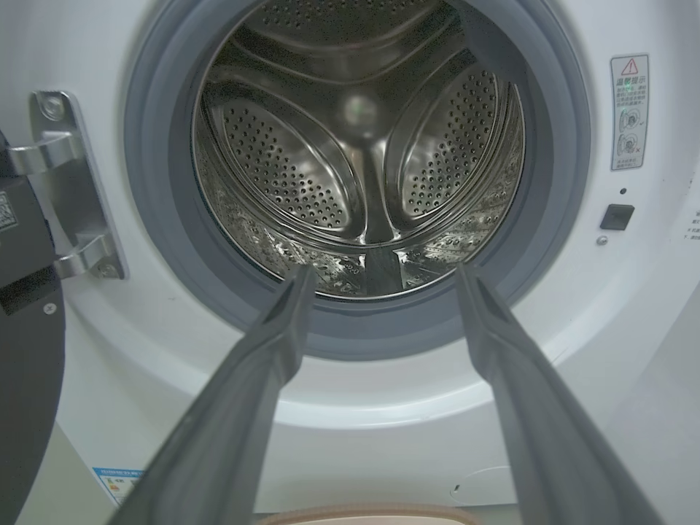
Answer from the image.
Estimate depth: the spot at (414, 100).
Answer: Roughly 58.6cm.
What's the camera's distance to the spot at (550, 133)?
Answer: Roughly 24.5cm.
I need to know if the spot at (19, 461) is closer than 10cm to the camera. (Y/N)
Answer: N.
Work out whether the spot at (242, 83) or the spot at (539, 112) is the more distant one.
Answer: The spot at (242, 83).
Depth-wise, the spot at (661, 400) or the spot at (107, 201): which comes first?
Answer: The spot at (107, 201).
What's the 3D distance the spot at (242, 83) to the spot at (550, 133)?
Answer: Roughly 49.8cm.
